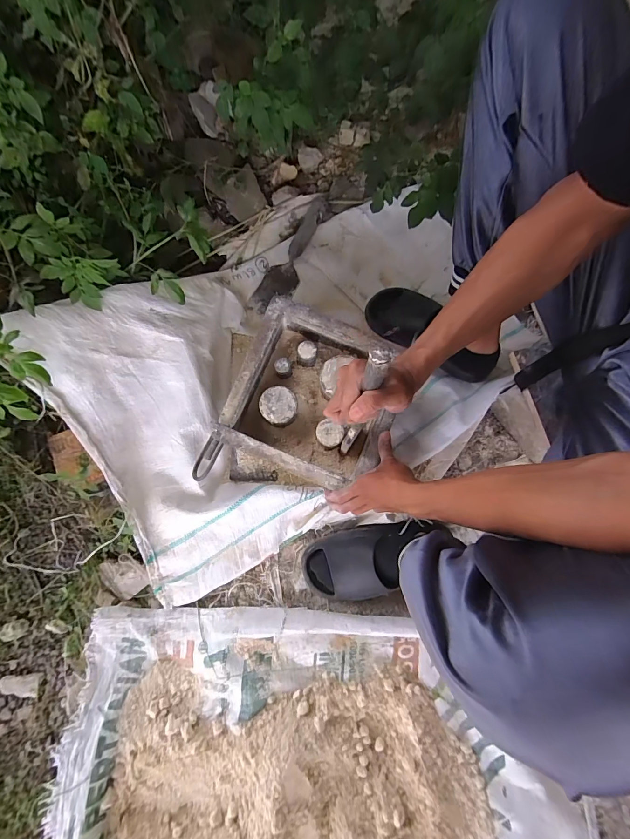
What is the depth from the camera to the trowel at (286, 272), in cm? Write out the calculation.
Edge pixels: (328, 205), (258, 313)
Actual size across the view ≈ 26.0 cm
Apparent size = √((328 − 258)² + (313 − 205)²) = 129 px
Focal length ≈ 360 px
Distance = focal length × actual size / apparent size = 360 × 26.0 / 129 = 72.6 cm
